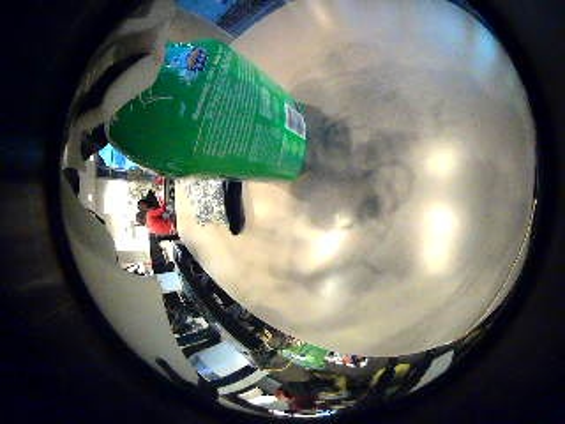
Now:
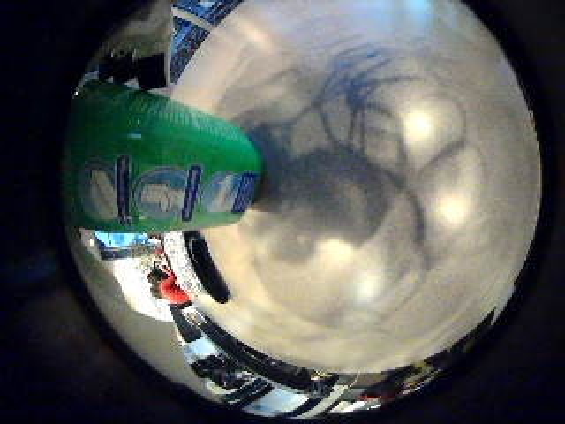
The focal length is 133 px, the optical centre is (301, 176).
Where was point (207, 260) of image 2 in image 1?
[237, 194]
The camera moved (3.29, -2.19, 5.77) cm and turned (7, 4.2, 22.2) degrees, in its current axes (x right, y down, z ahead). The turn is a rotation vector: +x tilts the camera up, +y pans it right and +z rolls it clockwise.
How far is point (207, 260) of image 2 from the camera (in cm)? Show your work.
Same point in image 1: (237, 194)
Lens distortion: too large to triangulate
Estimated depth ~ 14.6 cm
